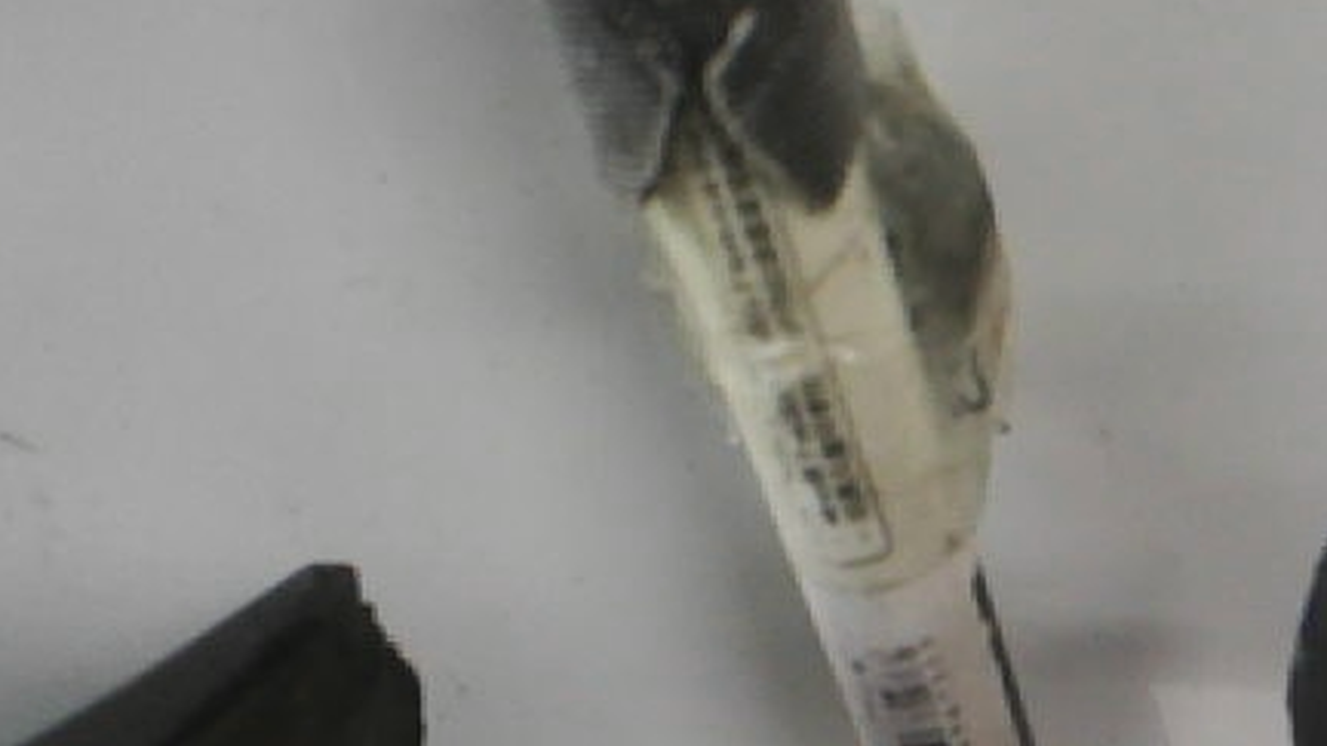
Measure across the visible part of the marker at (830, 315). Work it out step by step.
Physical span ≈ 2.7 cm
Edges: (707, 371), (996, 241)
Span in the image = √((996 − 707)² + (371 − 241)²) = 317 px
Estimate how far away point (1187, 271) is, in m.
0.14
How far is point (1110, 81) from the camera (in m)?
0.13
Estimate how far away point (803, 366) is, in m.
0.11
